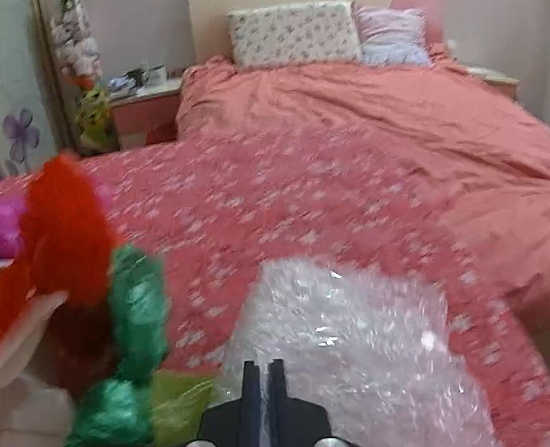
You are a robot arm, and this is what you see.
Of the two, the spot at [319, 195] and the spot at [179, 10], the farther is the spot at [179, 10].
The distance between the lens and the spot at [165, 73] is 7.1 ft.
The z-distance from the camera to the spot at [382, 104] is 4.6 ft.
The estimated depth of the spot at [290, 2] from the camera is 6.4 ft.
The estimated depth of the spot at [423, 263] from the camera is 0.8 ft.
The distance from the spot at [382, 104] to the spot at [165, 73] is 4.4 ft.
